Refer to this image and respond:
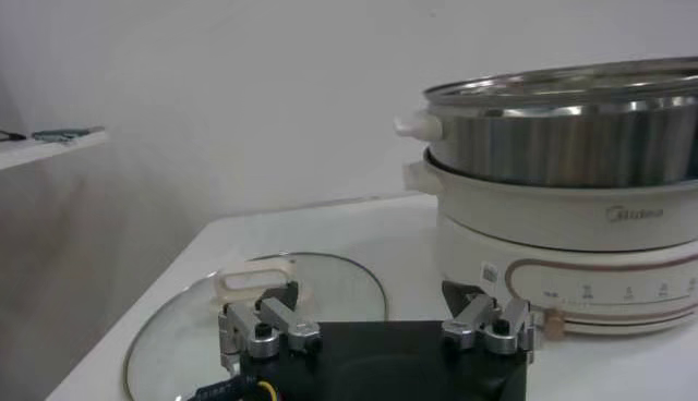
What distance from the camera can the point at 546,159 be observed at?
27.7 centimetres

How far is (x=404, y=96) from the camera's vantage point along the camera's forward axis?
0.66 m

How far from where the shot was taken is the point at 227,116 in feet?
2.23

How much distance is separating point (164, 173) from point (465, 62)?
2.032 ft

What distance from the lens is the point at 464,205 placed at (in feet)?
1.16

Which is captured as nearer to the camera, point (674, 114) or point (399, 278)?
point (674, 114)

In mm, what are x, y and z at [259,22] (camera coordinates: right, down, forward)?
(-164, -318, 624)

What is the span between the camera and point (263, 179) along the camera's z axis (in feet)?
2.37

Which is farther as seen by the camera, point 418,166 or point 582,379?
point 418,166

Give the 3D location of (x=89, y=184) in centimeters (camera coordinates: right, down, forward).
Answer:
(-54.1, -3.9, 73.0)

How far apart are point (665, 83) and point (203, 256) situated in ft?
1.95

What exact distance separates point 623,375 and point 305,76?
0.60 meters

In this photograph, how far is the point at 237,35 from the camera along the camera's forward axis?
632 mm

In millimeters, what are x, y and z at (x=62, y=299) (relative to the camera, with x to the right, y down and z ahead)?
(-672, 221, 822)

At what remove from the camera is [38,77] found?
2.171 ft

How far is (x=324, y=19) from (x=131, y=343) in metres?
0.56

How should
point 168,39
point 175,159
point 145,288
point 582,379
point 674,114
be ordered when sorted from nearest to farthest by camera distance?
point 674,114, point 582,379, point 168,39, point 175,159, point 145,288

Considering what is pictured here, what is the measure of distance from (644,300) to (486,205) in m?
0.14

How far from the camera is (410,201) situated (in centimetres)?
70.0

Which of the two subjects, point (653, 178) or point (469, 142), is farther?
point (469, 142)

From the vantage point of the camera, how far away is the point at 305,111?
675mm

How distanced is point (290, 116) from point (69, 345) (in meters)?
0.80

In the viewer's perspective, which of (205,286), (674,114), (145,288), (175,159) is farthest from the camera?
(145,288)
